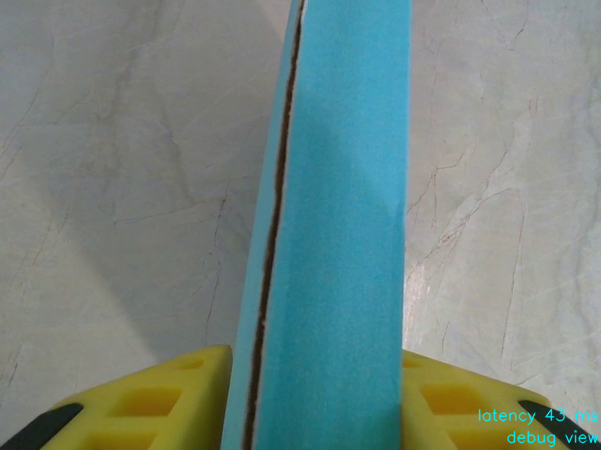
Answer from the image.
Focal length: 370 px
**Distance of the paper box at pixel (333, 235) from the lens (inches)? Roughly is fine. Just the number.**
3

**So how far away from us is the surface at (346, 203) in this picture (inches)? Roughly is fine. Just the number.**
3

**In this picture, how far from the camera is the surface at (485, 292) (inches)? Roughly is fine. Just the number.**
9

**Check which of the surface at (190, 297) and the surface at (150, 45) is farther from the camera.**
surface at (150, 45)

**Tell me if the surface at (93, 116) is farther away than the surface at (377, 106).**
Yes.

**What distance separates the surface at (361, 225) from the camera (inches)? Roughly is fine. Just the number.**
3

